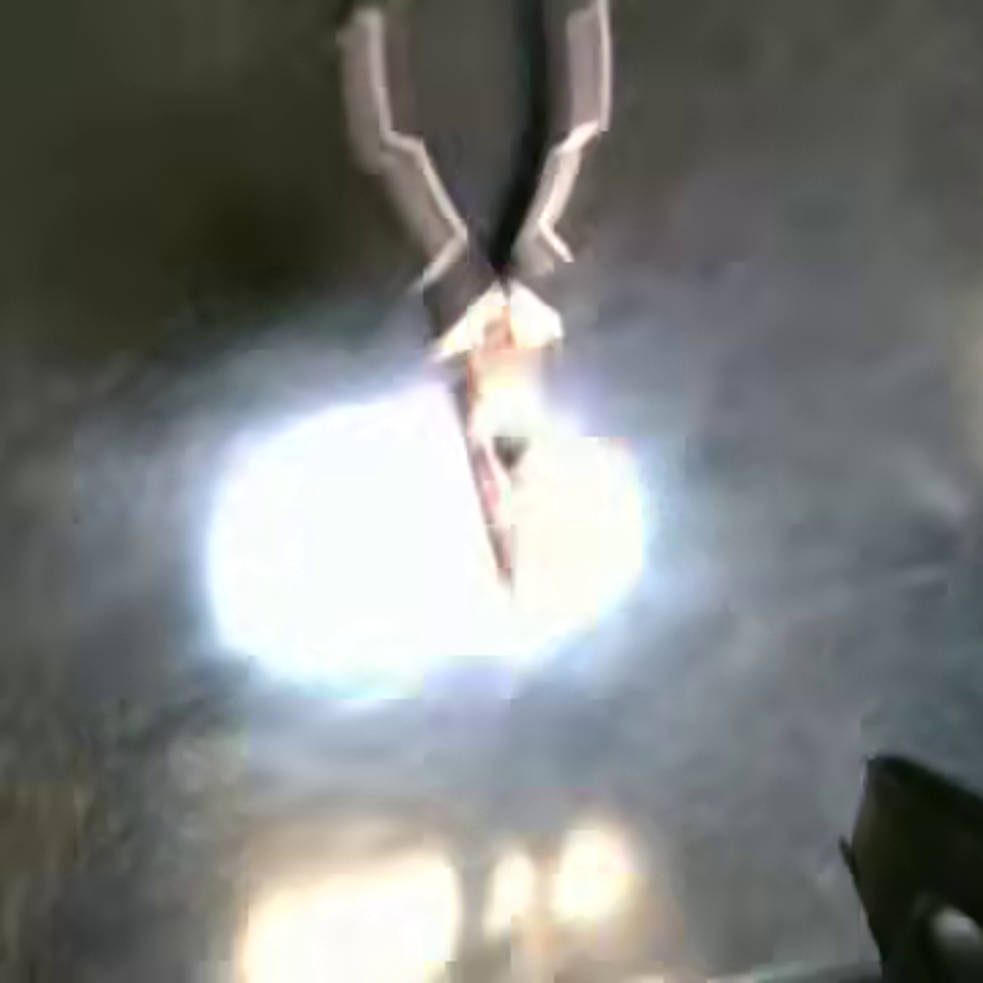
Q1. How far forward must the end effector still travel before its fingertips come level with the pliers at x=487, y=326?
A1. 14.2cm

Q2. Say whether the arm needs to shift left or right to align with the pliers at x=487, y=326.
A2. right

